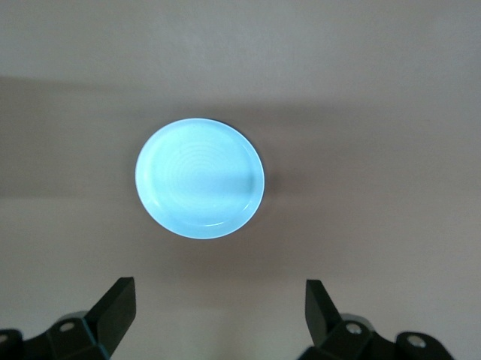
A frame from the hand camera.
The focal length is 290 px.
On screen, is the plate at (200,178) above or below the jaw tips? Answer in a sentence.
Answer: The plate at (200,178) appears above the jaw tips in the picture.
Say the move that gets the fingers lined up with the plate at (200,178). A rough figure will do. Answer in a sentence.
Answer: Along its own axes, the gripper should go toward the plate at (200,178) by 2 inches left and 1 inch up.
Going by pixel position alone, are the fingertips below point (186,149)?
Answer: Yes.
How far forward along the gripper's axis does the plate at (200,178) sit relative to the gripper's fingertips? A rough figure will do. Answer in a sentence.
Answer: The plate at (200,178) lies ahead of the gripper tips, along the gripper axis, by 11 inches.
